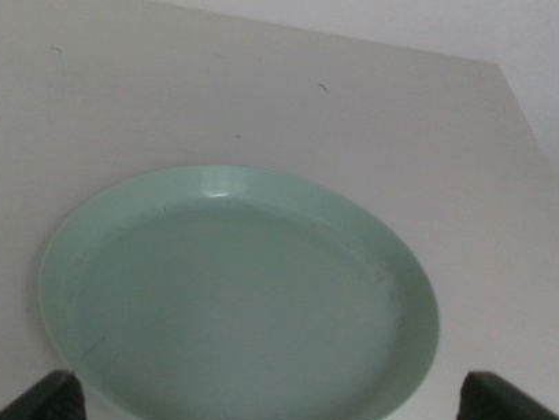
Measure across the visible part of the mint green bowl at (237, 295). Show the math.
Physical size ≈ 18.9 cm
Opposite edges: (41, 306), (436, 306)
Size in the image = 436 − 41 = 395 px
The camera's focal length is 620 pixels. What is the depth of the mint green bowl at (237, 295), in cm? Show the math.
Depth = focal length × physical size / size in the image = 620 × 18.9 / 395 = 29.7 cm
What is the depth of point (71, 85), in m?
0.448
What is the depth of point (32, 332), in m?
0.283
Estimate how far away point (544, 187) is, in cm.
44.6
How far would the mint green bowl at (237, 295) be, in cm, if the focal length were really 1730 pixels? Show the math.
Depth = focal length × physical size / size in the image = 1730 × 18.9 / 395 = 82.8 cm
